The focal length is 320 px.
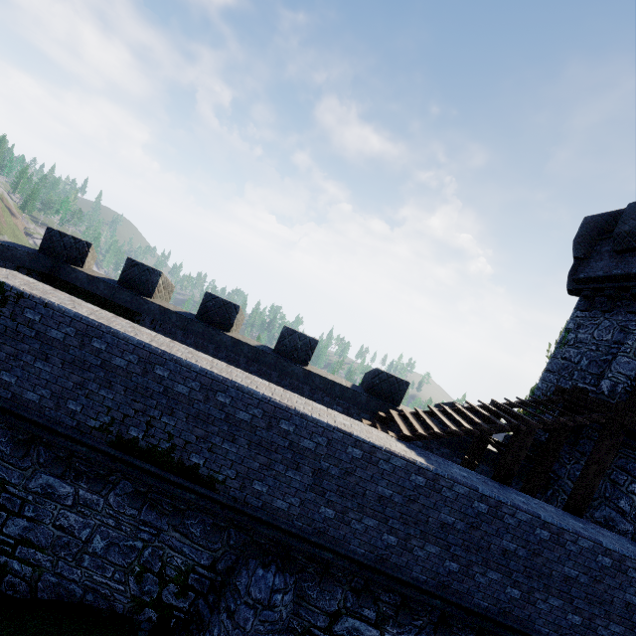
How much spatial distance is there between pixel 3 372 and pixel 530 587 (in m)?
12.7

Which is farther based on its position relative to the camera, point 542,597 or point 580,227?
point 580,227

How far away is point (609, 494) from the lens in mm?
9117

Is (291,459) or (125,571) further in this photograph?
(125,571)

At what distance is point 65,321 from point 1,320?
4.62 feet

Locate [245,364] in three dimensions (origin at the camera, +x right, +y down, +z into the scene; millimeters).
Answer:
(-2487, 1595, 10977)

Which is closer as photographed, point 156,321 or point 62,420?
point 62,420

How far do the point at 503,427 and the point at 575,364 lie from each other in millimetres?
6782

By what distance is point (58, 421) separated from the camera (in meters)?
7.06

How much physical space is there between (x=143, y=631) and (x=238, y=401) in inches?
242

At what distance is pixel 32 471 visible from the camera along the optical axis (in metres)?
7.64

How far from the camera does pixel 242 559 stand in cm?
756

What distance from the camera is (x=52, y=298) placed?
7113 millimetres

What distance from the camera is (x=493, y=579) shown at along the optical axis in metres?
7.12

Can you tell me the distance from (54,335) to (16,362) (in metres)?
1.05

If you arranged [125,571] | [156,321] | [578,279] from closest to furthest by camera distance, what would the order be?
[125,571], [156,321], [578,279]

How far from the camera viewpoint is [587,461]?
812 centimetres

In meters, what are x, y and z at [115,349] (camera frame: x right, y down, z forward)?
(-4.42, 0.68, 6.95)

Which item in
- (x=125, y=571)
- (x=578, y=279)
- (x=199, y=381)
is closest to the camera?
(x=199, y=381)

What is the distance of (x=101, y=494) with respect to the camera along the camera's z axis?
7648 mm

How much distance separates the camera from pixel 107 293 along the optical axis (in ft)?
35.8

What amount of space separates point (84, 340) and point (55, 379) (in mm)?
1107

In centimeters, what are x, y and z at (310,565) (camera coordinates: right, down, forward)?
(-18, 599, 768)
